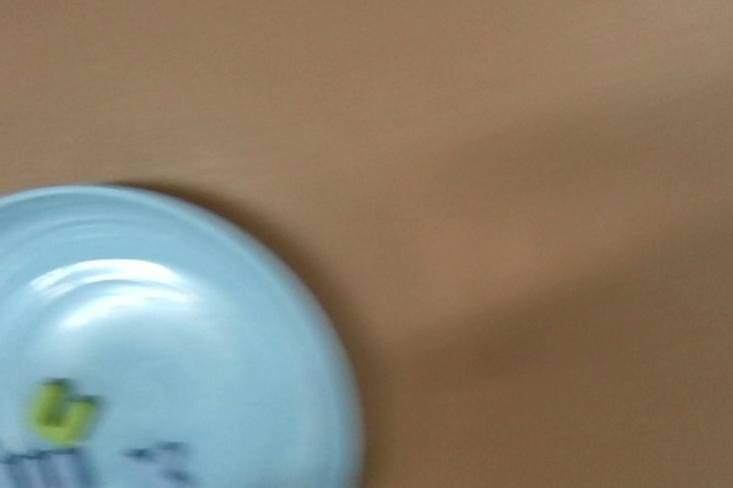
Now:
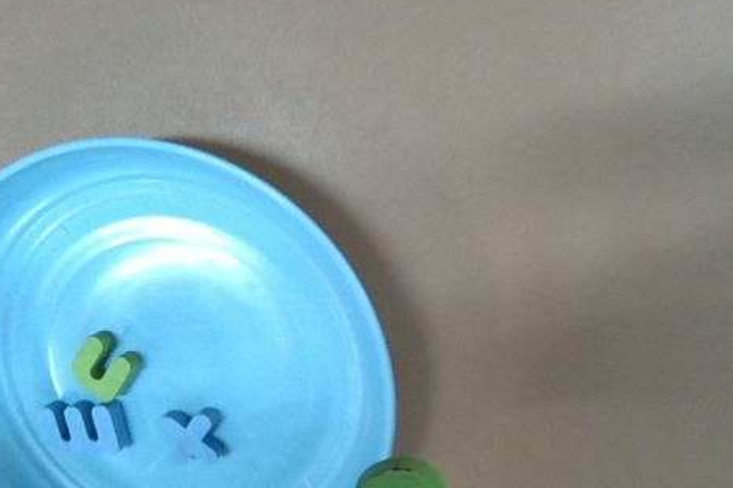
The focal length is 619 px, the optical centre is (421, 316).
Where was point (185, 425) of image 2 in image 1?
[144, 462]
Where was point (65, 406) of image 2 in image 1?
[22, 458]
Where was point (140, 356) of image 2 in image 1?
[97, 399]
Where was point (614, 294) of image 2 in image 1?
[542, 290]
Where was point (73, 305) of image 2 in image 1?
[22, 356]
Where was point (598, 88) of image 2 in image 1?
[504, 103]
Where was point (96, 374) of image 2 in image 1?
[52, 422]
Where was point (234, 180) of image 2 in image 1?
[173, 217]
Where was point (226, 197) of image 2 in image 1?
[167, 235]
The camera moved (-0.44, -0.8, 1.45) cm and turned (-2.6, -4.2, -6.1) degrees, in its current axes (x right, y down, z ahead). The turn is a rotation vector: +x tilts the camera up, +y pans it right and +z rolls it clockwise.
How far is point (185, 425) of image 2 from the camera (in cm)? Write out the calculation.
Match in image 1: (144, 462)
Lens distortion: small
With the camera's turn undone = (144, 462) rotated by (2.6, 4.2, 6.1) degrees = (187, 402)
Disparity in y = 402 - 425 = -23 px
Pixels from centre = 402 - 316 = 86 px
Depth = (focal length · move down - pixels from centre · move ahead) / disparity = (619 · (-0.8) - 86 · 1.45) / (-23) = (-495.2 - 124.7) / (-23) = -619.9 / (-23) = 27.0 cm
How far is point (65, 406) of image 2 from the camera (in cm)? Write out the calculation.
Match in image 1: (22, 458)
Lens distortion: small
With the camera's turn undone = (22, 458) rotated by (2.6, 4.2, 6.1) degrees = (76, 385)
Disparity in y = 385 - 406 = -21 px
Pixels from centre = 385 - 316 = 69 px
Depth = (focal length · move down - pixels from centre · move ahead) / disparity = (619 · (-0.8) - 69 · 1.45) / (-21) = (-495.2 - 100.05) / (-21) = -595.25 / (-21) = 28.3 cm
